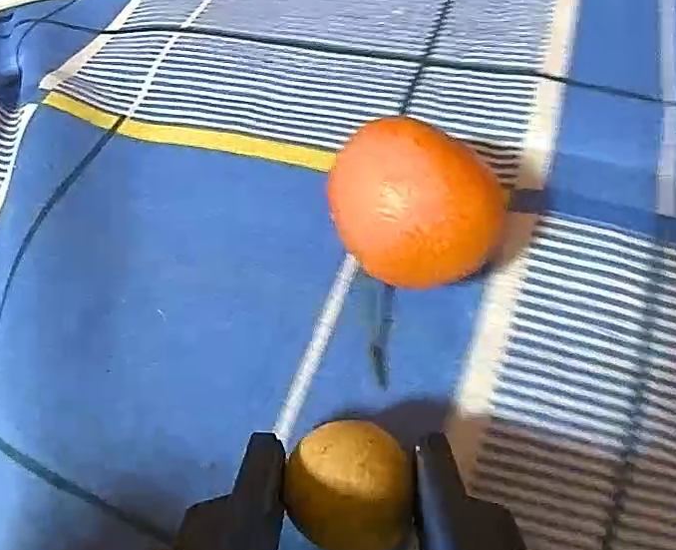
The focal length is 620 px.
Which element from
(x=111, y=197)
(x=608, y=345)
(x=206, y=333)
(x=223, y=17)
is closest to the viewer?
(x=608, y=345)

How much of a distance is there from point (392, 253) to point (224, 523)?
0.217 ft

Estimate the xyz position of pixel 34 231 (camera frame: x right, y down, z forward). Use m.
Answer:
(-0.094, -0.014, 0.174)

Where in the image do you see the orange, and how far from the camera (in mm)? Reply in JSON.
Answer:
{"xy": [416, 203], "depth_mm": 124}

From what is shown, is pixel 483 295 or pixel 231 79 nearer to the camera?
pixel 483 295

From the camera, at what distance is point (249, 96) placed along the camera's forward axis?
191 millimetres

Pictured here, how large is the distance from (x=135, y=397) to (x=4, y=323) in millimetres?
53

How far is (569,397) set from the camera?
12.8cm

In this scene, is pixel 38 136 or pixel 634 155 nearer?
pixel 634 155

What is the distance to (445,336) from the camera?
0.142 metres

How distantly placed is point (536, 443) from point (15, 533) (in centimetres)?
13.0

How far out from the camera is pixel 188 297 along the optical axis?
0.159 metres

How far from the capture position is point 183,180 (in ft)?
0.585

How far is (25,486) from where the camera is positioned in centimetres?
13.8

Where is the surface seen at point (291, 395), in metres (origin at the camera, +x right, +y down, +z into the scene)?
(-0.011, 0.028, 0.142)

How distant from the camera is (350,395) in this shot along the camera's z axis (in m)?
0.139

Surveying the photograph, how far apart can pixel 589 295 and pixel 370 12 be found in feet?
0.414

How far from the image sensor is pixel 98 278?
0.541ft

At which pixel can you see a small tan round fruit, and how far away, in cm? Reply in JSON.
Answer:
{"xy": [351, 495], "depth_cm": 10.6}
